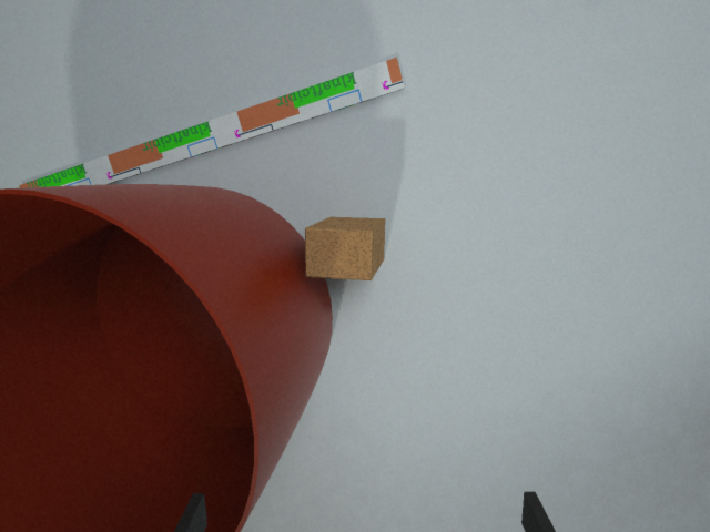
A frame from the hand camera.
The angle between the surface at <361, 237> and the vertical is 89 degrees.
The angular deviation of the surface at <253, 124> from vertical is 90 degrees.
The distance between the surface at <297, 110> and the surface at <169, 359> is 20.0 centimeters.
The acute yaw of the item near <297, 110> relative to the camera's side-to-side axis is 16 degrees.
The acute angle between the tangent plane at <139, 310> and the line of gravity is 90 degrees.
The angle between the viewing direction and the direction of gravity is 16 degrees.
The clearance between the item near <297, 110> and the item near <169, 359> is 1.7 centimeters.
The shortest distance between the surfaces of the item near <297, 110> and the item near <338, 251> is 6.2 centimeters.
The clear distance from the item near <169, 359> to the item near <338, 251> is 0.6 centimeters.
